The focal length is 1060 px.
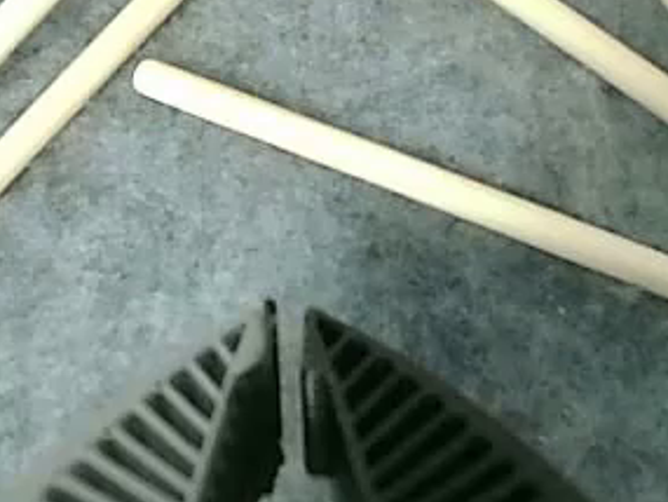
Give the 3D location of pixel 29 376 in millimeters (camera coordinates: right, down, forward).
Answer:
(-45, 18, 159)

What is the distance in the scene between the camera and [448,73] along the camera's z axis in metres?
0.16

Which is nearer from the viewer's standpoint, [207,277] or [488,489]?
[488,489]

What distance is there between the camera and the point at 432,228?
15.6 centimetres

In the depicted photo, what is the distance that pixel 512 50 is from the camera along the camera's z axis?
0.16 meters

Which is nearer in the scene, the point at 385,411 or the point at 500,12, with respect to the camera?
the point at 385,411

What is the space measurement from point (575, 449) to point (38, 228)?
0.282ft

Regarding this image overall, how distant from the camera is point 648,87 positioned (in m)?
0.15

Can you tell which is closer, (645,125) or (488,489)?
(488,489)

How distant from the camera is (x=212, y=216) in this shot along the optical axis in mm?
161

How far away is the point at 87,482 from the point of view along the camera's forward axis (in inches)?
4.09

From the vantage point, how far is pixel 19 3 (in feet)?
0.54

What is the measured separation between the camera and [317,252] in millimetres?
158

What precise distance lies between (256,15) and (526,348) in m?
0.07

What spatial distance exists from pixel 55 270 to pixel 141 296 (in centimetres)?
1.4

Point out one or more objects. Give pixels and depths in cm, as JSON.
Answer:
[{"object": "chopstick", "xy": [577, 247], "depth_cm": 15.1}]

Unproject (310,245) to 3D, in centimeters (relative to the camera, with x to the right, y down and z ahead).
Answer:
(-0.3, -0.1, 15.8)

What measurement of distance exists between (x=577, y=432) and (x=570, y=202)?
0.109ft
